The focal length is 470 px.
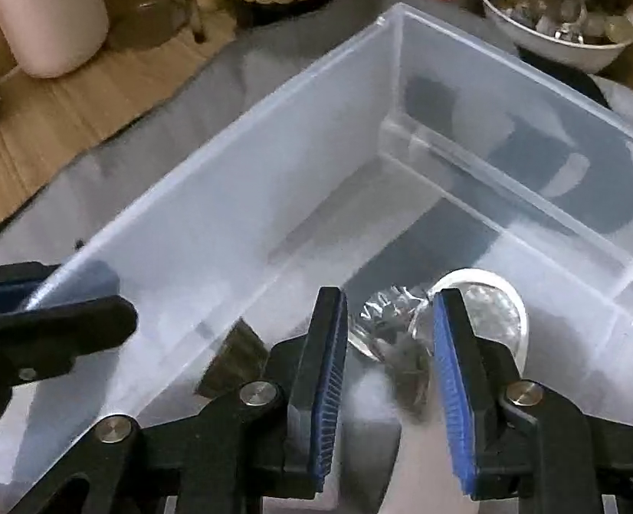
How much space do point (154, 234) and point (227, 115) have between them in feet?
0.436

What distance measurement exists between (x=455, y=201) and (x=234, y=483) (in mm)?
175

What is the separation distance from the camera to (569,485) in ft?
0.187

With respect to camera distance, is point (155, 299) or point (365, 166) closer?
point (155, 299)

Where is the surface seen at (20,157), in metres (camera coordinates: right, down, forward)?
(-0.202, -0.058, 0.269)

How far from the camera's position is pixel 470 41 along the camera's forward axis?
156mm

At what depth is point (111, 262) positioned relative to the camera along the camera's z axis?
13.4 centimetres

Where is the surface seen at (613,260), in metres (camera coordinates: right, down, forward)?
(0.126, 0.005, 0.174)

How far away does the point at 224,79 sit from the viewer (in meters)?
0.256

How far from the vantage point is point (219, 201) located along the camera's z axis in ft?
0.519

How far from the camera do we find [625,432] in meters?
0.068

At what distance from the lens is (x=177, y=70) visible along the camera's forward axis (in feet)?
0.971

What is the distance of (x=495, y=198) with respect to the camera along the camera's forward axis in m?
0.203

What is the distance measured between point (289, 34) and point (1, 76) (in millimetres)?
258

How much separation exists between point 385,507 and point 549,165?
0.460 feet

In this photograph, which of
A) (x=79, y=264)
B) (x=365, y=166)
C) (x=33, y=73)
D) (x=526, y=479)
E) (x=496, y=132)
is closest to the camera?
(x=526, y=479)

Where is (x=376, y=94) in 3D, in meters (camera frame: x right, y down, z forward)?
(0.025, -0.069, 0.192)

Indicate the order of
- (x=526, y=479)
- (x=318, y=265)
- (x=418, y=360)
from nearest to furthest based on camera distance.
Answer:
(x=526, y=479)
(x=418, y=360)
(x=318, y=265)

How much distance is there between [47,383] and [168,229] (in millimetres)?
106

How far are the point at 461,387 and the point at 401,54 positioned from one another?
0.487 feet

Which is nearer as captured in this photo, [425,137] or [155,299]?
[155,299]

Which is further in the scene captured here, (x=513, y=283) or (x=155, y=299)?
(x=513, y=283)

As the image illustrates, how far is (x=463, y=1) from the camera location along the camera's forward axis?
9.68 inches
